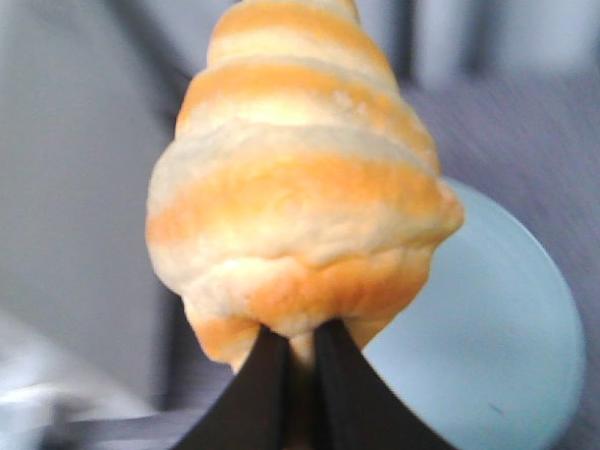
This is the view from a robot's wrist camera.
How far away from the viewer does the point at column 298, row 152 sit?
11.8 cm
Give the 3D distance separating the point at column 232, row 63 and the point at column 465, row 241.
25.2 cm
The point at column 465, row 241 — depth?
34.2 cm
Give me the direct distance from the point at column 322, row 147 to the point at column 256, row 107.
2.1 cm
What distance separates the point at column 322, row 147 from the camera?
11.9 cm
